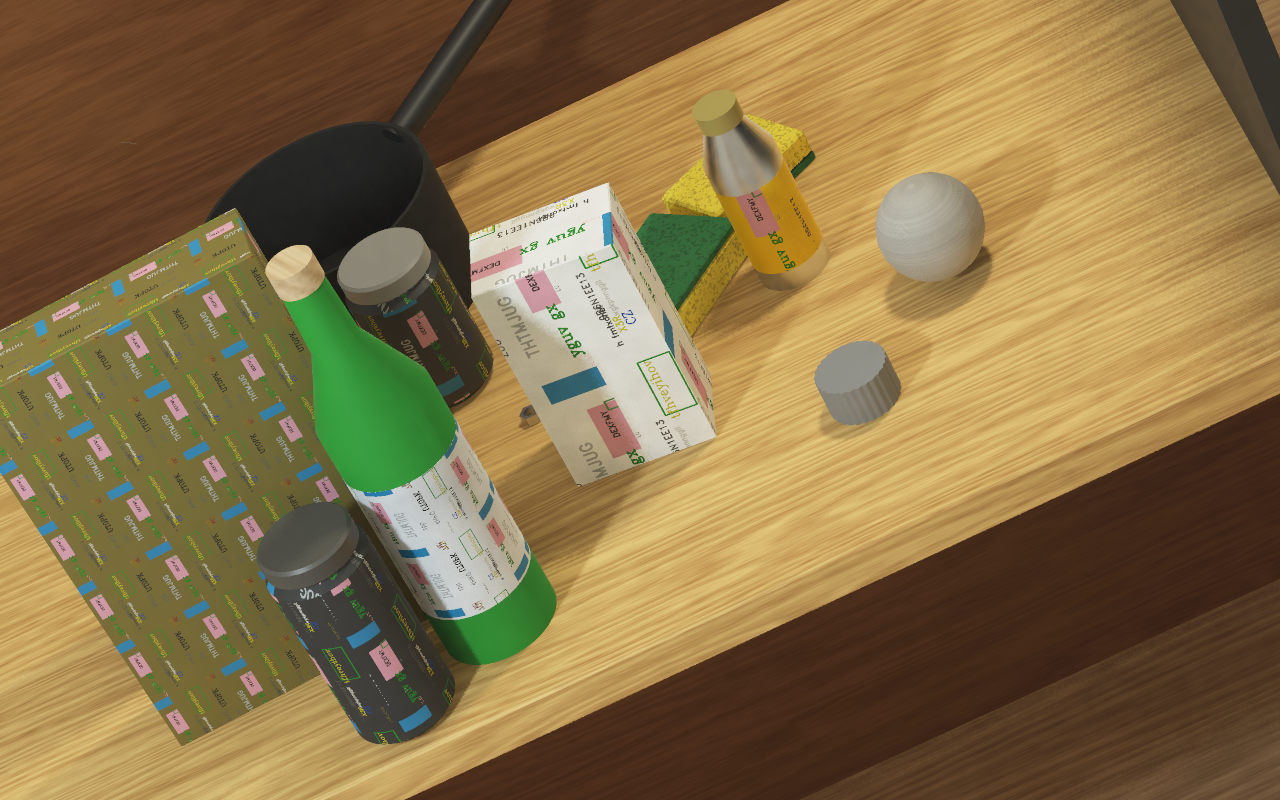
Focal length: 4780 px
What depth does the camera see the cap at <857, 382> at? Somewhere near 2.93 m.
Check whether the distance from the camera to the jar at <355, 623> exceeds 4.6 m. No.
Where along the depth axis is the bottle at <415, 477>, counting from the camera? 2.83 m, roughly.
